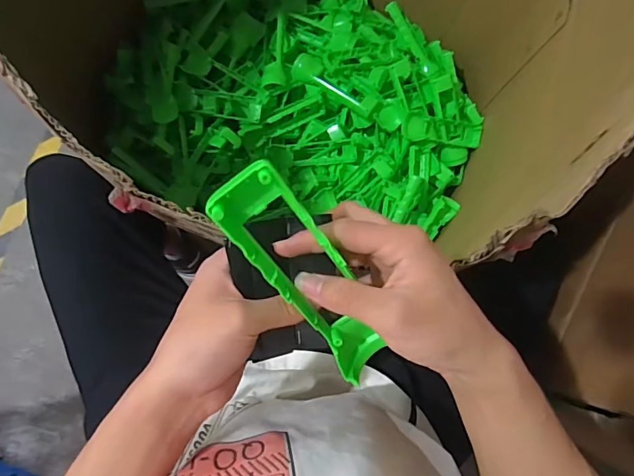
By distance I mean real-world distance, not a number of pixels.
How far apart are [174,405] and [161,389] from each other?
0.013 meters

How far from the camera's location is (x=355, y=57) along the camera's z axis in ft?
2.774

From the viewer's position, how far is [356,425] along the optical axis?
0.333 meters

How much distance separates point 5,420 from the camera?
0.953 meters

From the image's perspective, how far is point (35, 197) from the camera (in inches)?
20.68

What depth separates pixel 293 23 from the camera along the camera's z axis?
871mm

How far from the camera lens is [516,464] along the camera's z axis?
0.293m

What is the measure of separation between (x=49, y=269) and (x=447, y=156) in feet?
2.291

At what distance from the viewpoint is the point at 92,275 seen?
51.8 cm

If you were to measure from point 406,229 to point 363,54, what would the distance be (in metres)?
0.684

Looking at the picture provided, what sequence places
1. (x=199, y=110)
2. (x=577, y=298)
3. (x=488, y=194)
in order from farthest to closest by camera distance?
(x=199, y=110) > (x=488, y=194) > (x=577, y=298)

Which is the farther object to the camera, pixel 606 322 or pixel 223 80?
pixel 223 80

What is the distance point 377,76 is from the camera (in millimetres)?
828

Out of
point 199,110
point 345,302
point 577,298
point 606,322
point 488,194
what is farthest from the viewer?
point 199,110

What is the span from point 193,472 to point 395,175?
2.127ft

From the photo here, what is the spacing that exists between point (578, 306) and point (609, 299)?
4.3cm

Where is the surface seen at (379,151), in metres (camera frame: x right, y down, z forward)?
(0.111, -0.152, 0.820)

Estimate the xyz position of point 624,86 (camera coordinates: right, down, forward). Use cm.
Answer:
(28.7, -13.9, 44.1)

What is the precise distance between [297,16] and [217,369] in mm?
777

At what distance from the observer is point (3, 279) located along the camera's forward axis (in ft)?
3.275

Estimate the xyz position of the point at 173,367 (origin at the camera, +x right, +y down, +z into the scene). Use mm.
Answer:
(-86, 78, 258)

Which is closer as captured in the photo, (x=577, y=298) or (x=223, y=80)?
(x=577, y=298)

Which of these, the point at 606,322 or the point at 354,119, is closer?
the point at 606,322
